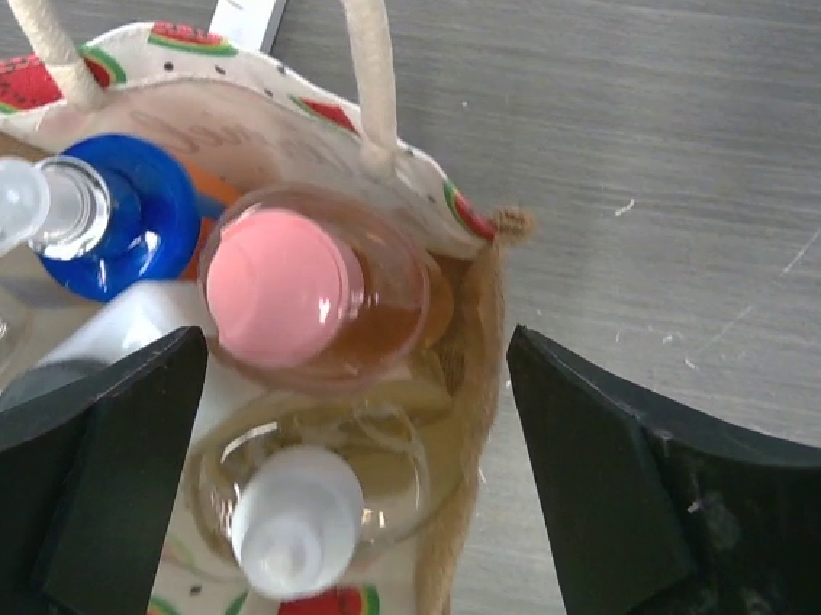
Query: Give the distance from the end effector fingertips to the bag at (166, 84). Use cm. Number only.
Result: 11.4
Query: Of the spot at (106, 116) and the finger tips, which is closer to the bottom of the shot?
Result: the finger tips
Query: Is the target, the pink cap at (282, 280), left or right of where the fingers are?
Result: left
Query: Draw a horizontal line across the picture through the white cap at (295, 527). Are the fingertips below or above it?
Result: above
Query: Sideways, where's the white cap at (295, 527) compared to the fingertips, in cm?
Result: 1.4 to the left
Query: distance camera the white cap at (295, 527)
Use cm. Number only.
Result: 13.0
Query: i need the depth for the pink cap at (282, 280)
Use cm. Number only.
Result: 11.1
